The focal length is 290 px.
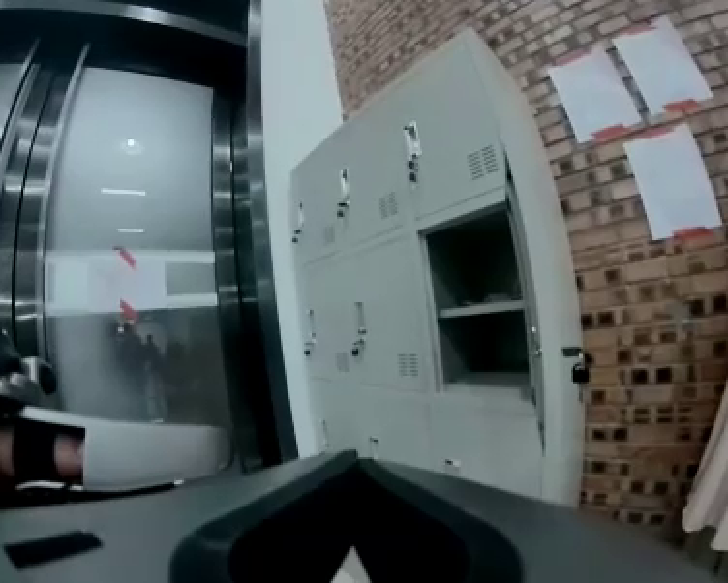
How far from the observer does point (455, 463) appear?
0.66 meters

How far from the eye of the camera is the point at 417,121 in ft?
2.37

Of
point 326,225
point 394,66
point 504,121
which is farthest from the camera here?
point 394,66

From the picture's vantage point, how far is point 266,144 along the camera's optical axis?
1.22 metres

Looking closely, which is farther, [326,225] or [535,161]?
[326,225]

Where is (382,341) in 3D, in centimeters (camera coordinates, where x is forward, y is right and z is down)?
(84.5, 5.4, 14.7)

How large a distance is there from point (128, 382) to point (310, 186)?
103.4 centimetres

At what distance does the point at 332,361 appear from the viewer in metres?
1.03

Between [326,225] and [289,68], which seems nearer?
[326,225]

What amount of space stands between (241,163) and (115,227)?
0.62m

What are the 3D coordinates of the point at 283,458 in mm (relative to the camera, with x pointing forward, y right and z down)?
(1018, -310, 647)

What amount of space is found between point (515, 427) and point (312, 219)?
0.95m

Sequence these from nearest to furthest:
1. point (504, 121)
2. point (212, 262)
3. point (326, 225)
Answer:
point (504, 121)
point (326, 225)
point (212, 262)

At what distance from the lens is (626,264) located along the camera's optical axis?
0.69m

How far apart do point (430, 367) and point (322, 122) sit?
55.57 inches

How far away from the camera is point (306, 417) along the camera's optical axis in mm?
1122

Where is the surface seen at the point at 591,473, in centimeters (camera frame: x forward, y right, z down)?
(73.6, 76.2, 60.0)

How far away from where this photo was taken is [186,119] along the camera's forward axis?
1.19 metres

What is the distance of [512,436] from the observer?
0.56 meters

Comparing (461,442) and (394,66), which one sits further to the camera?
(394,66)

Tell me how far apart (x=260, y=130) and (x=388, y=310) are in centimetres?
102.6

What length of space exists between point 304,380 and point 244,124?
115.6 centimetres

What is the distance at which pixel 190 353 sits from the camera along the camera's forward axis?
106.2 centimetres
